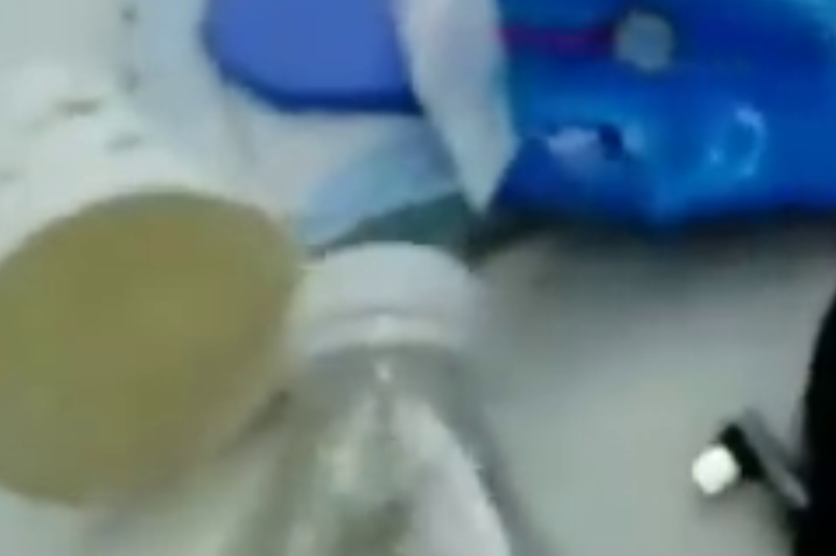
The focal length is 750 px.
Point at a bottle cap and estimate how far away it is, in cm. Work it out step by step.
Position in the image: (376, 295)
Endpoints: (299, 304), (477, 292)
Size in pixels = √((477 − 299)² + (304 − 292)²) = 178 px
True size ≈ 3.0 cm
Distance = focal length × true size / size in pixels = 750 × 3.0 / 178 = 12.6 cm
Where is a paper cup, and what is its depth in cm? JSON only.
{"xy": [120, 295], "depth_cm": 11.5}
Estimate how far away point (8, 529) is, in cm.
15.3
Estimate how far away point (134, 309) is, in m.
0.118
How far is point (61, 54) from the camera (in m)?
0.234
